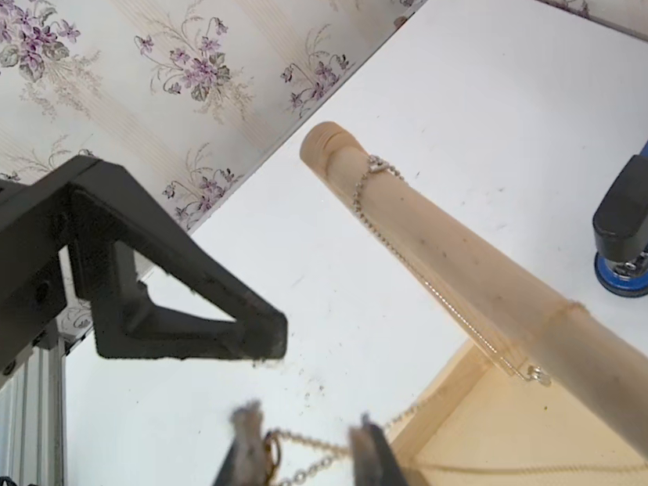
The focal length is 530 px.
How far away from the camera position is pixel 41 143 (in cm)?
63.3

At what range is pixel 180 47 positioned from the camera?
2.088 ft

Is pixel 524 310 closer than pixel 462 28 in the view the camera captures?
Yes

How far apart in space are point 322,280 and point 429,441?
0.175m

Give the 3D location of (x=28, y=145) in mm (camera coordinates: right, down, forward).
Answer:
(-369, -115, 629)

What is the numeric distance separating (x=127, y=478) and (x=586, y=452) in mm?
423

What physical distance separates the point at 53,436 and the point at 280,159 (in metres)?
0.413

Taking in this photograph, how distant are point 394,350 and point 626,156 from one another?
23.2cm

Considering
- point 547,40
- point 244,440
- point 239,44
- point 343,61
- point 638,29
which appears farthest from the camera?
point 343,61

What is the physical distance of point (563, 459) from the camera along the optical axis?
0.359 m

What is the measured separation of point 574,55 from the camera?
0.485m

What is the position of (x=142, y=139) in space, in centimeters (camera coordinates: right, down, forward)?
(-24.5, -13.2, 68.4)

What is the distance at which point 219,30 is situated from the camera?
644 mm

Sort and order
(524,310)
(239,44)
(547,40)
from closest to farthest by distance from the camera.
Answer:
(524,310) < (547,40) < (239,44)

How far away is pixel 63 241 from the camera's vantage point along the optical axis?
16.7 centimetres

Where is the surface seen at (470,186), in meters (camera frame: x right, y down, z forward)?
(0.133, -0.051, 0.485)

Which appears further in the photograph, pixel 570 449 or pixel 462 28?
pixel 462 28

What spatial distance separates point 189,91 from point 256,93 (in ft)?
0.307

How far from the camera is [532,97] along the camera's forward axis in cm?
49.1

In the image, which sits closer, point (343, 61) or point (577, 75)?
point (577, 75)

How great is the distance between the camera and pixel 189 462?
522mm

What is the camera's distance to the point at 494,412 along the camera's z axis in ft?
1.288
